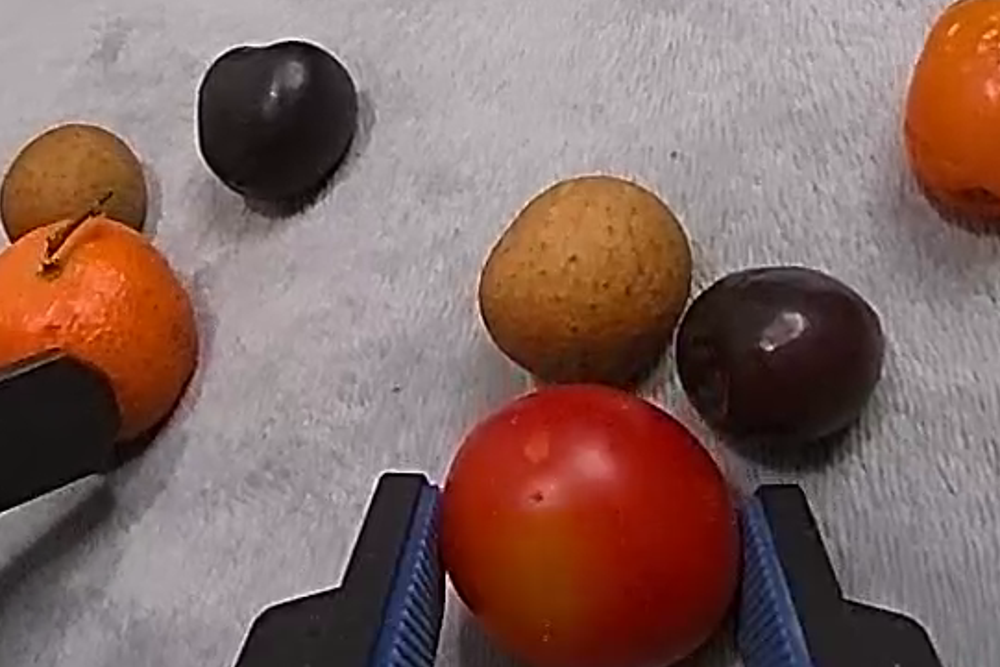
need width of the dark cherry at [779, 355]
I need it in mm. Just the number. 24
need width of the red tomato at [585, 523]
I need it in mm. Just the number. 29
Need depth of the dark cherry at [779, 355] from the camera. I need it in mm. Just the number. 123
